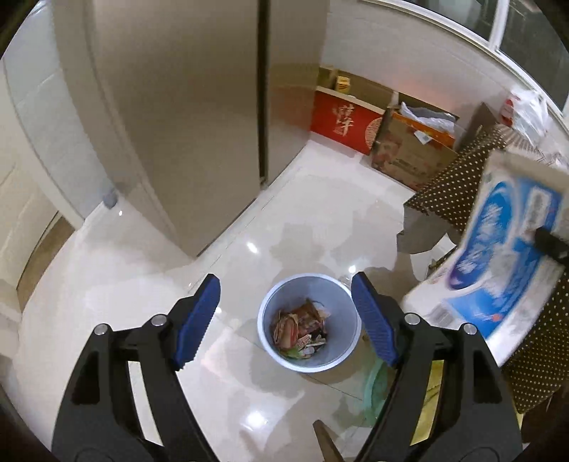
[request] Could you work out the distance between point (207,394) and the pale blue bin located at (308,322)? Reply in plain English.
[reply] The segment joining point (207,394) and the pale blue bin located at (308,322) has a length of 441 mm.
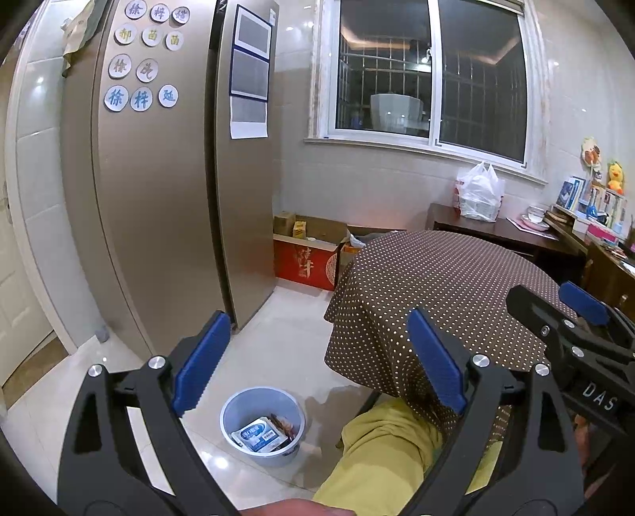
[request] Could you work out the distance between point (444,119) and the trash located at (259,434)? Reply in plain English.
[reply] The segment joining point (444,119) and the trash located at (259,434) has a length of 1838 mm.
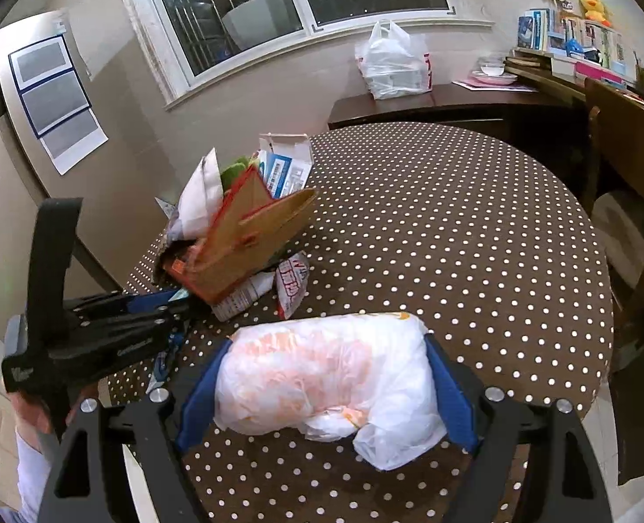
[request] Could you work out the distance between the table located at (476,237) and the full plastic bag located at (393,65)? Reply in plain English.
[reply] The segment joining the table located at (476,237) and the full plastic bag located at (393,65) has a length of 887 mm.
